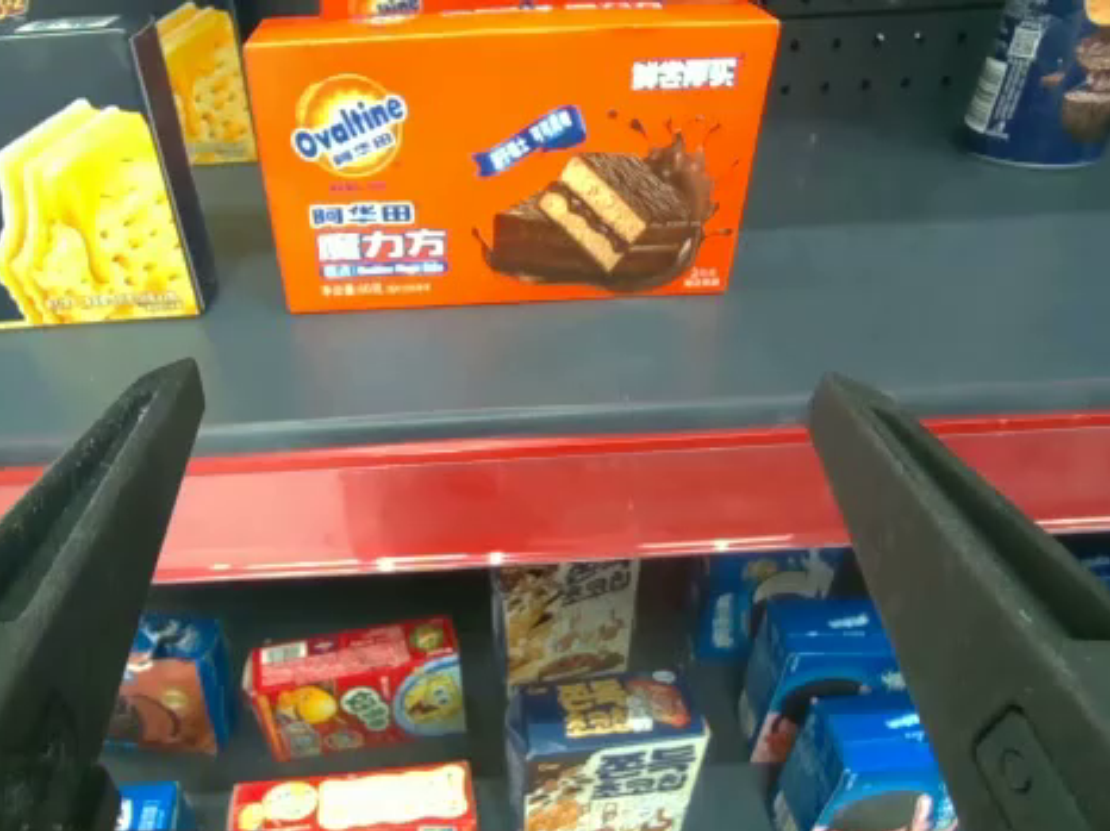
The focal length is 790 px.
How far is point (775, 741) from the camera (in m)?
0.484
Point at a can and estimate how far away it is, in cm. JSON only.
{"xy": [1065, 67], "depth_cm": 35.9}
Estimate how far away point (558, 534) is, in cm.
24.3
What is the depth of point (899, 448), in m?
0.104
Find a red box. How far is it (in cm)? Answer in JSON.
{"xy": [351, 689], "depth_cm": 49.6}
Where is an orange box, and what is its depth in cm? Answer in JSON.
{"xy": [508, 146], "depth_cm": 26.0}
